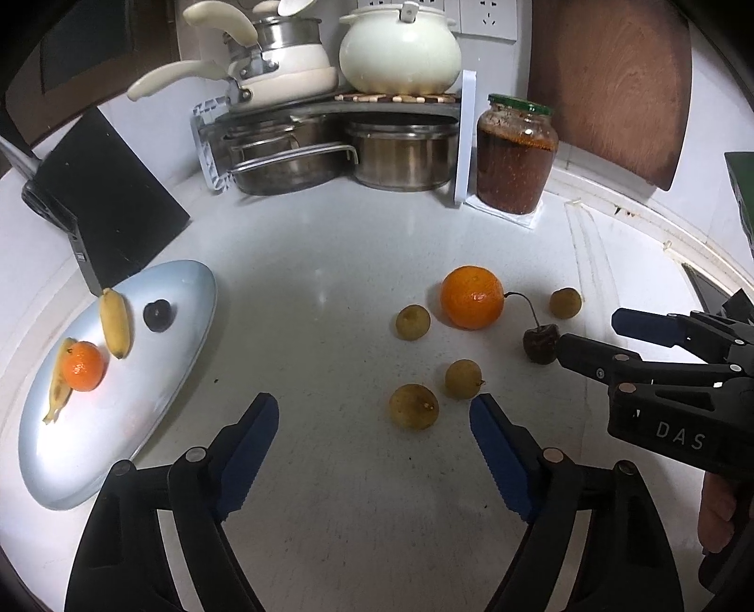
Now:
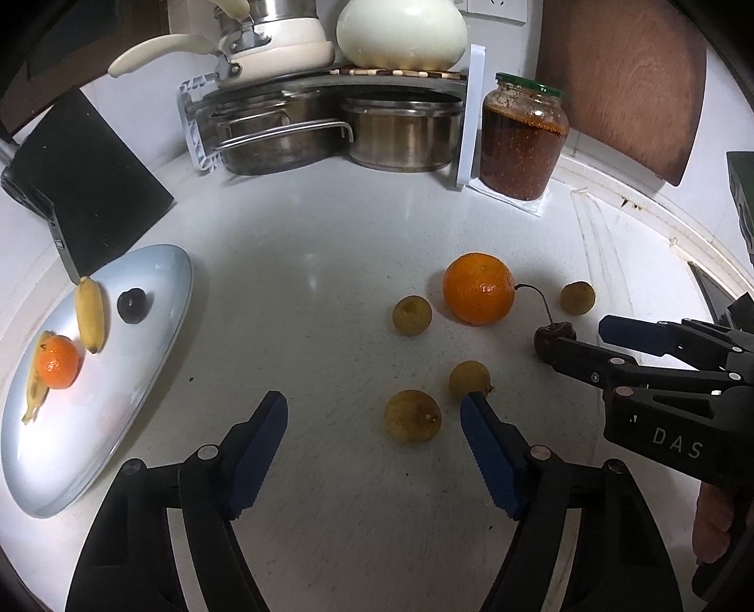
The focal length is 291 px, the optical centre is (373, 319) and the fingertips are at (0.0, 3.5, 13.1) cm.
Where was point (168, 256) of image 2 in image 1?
[193, 271]
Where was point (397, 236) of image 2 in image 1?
[400, 252]
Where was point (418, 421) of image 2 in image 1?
[418, 408]
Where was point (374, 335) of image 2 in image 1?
[379, 340]
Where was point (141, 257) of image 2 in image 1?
[165, 271]
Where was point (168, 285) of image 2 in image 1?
[193, 297]
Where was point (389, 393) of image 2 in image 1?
[392, 389]
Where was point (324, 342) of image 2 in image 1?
[334, 347]
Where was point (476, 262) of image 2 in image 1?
[468, 274]
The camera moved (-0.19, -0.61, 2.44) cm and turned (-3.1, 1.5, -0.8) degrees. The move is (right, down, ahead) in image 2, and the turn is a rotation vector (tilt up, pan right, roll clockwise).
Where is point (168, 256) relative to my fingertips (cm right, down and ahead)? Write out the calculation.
In image 1: (193, 271)
Lens distortion: too large to triangulate
Depth ~ 20.0 cm
Right of the camera ~ -17.6 cm
Down from the camera ~ -5.5 cm
Offset = (right, down, depth) - fingertips = (-17.6, -5.5, 20.0) - (0.0, 3.5, 13.1) = (-17.6, -9.0, 6.9) cm
Is that point where the fingertips would close? no
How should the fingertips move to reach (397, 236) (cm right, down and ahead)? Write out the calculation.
In image 1: (400, 252)
Lens distortion: small
With the camera's turn undone = (400, 252) rotated by (3.1, -1.5, 0.8) degrees = (394, 236)
Shift in x = 394 - 397 = -3 px, too small to triangulate
Depth ~ 24.0 cm
Right of the camera ~ 2.1 cm
Down from the camera ~ -7.1 cm
Offset = (right, down, depth) - fingertips = (2.1, -7.1, 24.0) - (0.0, 3.5, 13.1) = (2.1, -10.6, 10.9) cm
Is that point where the fingertips would close? no
